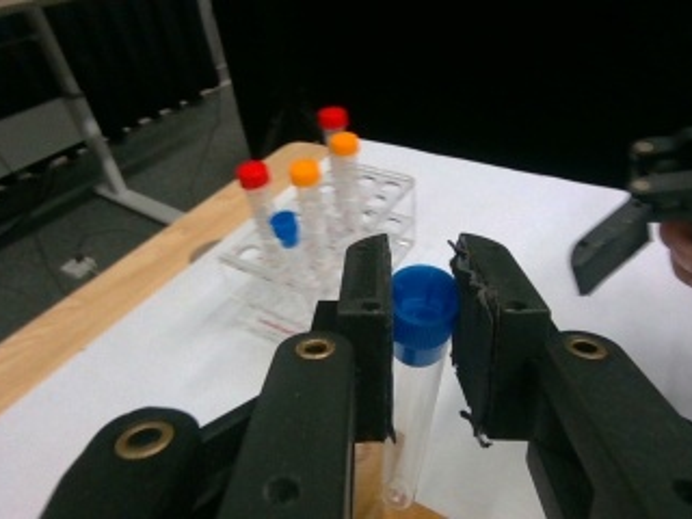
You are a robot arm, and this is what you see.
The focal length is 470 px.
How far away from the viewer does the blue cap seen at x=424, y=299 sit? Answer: Close to 89 mm.
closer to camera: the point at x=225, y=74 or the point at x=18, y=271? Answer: The point at x=18, y=271 is the nearer one.
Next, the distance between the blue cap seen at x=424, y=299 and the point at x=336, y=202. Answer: Straight line: 300 mm.
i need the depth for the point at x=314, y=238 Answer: Maybe 349 mm.
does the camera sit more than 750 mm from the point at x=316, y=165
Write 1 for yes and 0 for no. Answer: 0
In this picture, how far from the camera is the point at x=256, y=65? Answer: 1405 mm or so.
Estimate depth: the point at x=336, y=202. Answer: It's roughly 383 mm from the lens.
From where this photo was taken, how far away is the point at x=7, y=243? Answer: Roughly 1659 mm.
